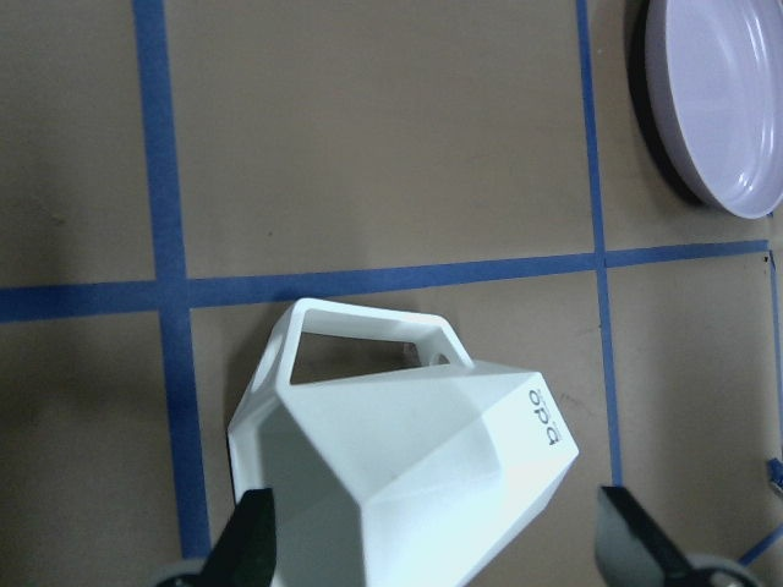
Q: Which direction and how far sideways to align the fingertips with the plate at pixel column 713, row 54? (in inches)
A: right 8.6 inches
Q: Camera frame question: should the TCP go up or down to point at the plate?
A: up
Q: Say the depth of the plate. (in inches)
A: 16.0 inches
